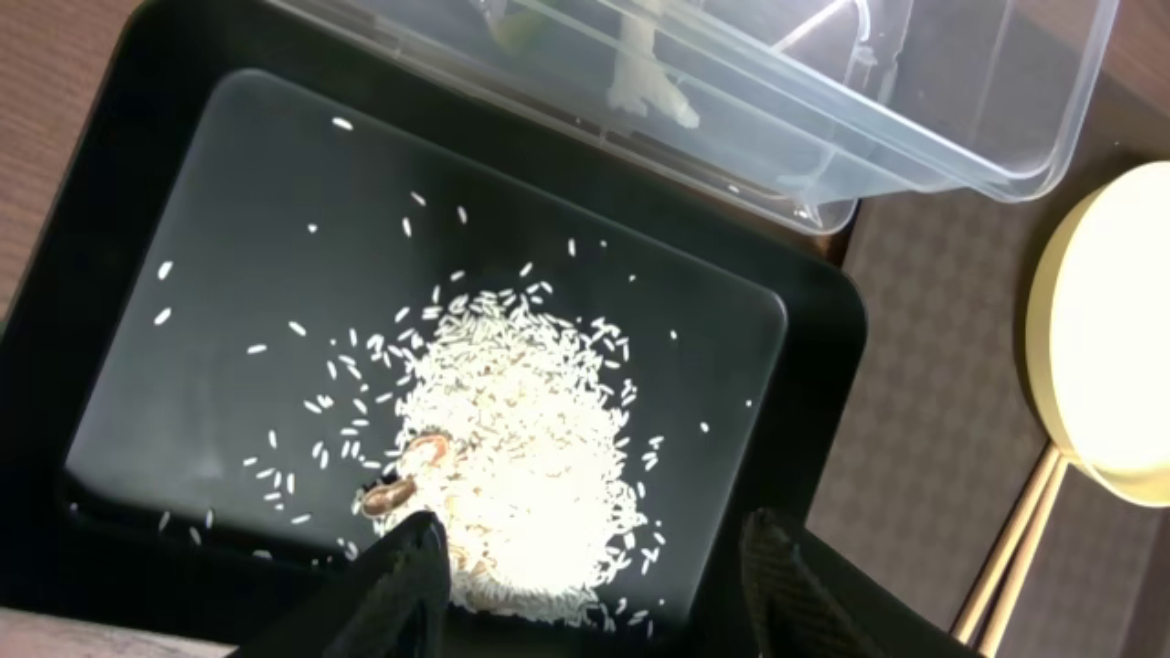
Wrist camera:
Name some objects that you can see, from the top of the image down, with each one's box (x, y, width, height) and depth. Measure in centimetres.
- clear plastic container: [274, 0, 845, 234]; 17.3 cm
- black tray: [0, 0, 865, 654]; 20.6 cm
- yellow bowl: [1026, 163, 144, 343]; 32.5 cm
- brown placemat: [808, 192, 238, 437]; 30.4 cm
- white rice pile: [375, 291, 272, 334]; 23.9 cm
- brown nut: [404, 433, 46, 33]; 22.7 cm
- wooden chopstick: [951, 442, 111, 201]; 32.0 cm
- wooden chopstick: [978, 455, 90, 203]; 32.2 cm
- brown nut: [360, 477, 57, 42]; 22.3 cm

